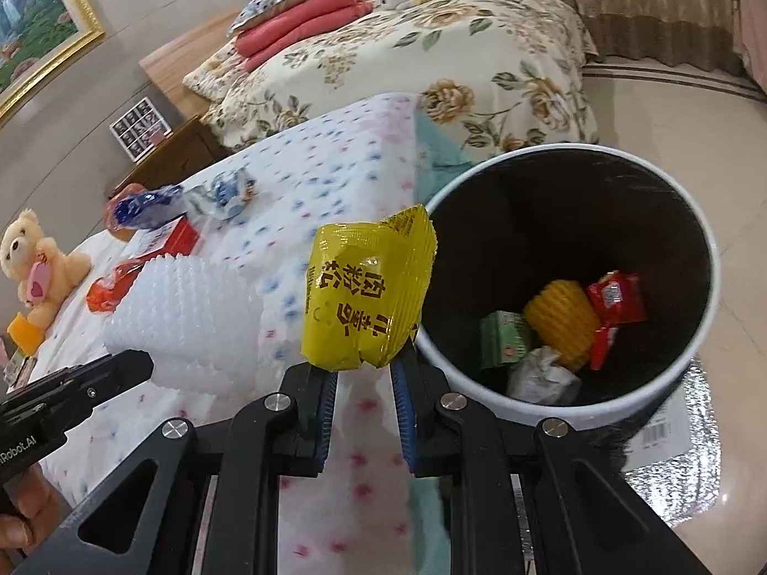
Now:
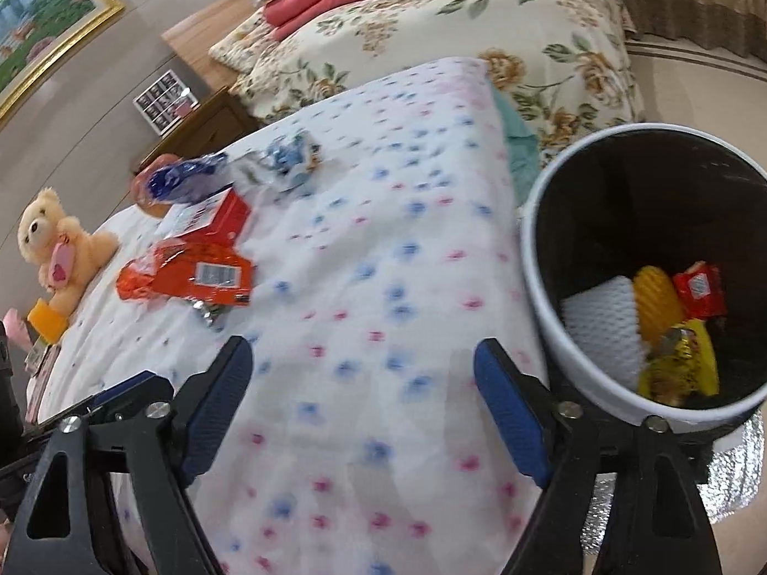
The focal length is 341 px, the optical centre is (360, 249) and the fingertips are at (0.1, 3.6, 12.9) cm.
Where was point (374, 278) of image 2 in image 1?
[277, 290]
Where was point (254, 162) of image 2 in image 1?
[200, 195]
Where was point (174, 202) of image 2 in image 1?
[138, 228]
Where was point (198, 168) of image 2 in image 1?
[157, 198]
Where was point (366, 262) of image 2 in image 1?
[274, 277]
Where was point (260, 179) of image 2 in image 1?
[203, 209]
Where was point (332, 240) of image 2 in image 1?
[249, 260]
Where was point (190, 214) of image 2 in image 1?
[149, 239]
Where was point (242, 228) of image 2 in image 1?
[191, 251]
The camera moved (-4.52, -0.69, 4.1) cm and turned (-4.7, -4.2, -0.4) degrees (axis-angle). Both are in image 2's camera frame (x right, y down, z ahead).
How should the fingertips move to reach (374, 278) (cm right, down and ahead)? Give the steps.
In image 1: (277, 290)
Lens distortion: small
Without the rotation = (277, 290) rotated by (4.7, 4.2, 0.4) degrees = (303, 261)
Shift in x = 303 - 374 = -71 px
Pixels from centre = 303 - 360 = -57 px
Depth = (focal length * move right - pixels from centre * move ahead) / shift = (341 * (-4.52) - (-57) * 4.1) / (-71) = (-1541.32 - (-233.7)) / (-71) = -1307.62 / (-71) = 18.4 cm
Right of the camera = (x - centre x) * depth / focal length = (374 - 360) * 18.4 / 341 = 0.8 cm
Down from the camera = (y - centre y) * depth / focal length = (278 - 249) * 18.4 / 341 = 1.6 cm
From the fingertips = (right, down, depth) - fingertips = (0.8, 1.6, 18.4) - (0.1, 3.6, 12.9) = (0.7, -2.0, 5.5) cm
Between the fingers? no
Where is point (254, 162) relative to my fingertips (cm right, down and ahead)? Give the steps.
In image 1: (200, 195)
Lens distortion: too large to triangulate
Depth ≈ 26.4 cm
Right of the camera ≈ -8.7 cm
Down from the camera ≈ -7.2 cm
From the fingertips = (right, down, depth) - fingertips = (-8.7, -7.2, 26.4) - (0.1, 3.6, 12.9) = (-8.8, -10.8, 13.5) cm
Between the fingers? no
